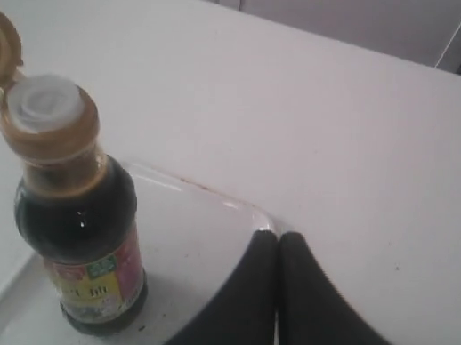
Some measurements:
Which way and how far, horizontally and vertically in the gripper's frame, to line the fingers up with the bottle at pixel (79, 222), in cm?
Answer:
10.7 cm left, then 5.0 cm down.
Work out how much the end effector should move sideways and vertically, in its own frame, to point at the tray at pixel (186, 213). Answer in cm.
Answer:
8.9 cm left, then 14.5 cm down.
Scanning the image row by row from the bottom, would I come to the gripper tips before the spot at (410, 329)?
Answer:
No.
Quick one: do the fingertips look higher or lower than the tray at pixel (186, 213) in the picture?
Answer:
Lower.
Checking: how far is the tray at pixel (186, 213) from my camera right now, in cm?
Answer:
Around 44.5 cm.
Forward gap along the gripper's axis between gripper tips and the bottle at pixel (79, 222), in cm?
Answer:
Around 11.3 cm.
